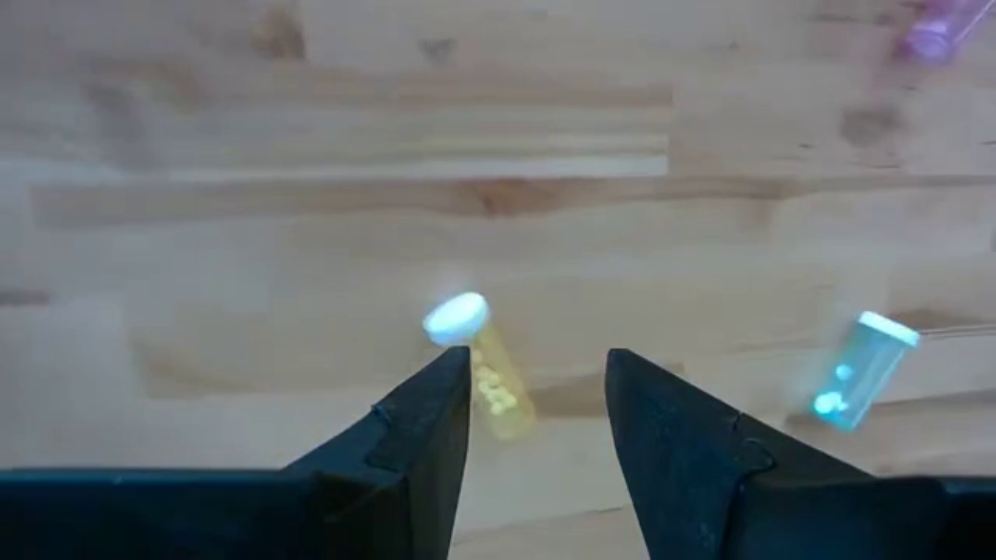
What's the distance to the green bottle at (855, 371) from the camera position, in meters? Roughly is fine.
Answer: 0.28m
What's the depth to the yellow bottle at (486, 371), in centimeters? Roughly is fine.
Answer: 24cm
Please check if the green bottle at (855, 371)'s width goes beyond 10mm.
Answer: Yes
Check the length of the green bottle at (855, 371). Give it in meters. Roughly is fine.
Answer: 0.07m
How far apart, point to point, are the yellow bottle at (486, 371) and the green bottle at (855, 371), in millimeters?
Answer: 207mm
